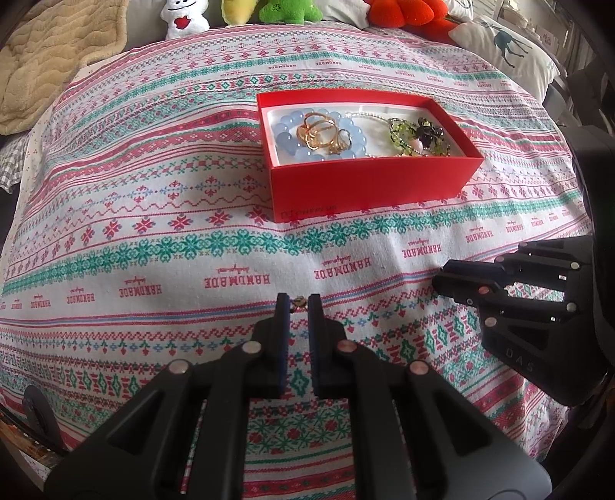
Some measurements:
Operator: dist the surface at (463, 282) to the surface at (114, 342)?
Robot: 240 millimetres
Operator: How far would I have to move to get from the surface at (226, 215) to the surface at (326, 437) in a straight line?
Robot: 160 millimetres
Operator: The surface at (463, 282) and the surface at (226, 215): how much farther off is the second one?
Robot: 36 millimetres
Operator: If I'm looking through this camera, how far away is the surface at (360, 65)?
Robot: 293 millimetres
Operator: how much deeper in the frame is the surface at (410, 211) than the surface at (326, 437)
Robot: 79 millimetres
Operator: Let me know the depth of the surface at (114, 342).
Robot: 116 millimetres
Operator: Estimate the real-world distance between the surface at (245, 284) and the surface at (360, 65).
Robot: 369 millimetres
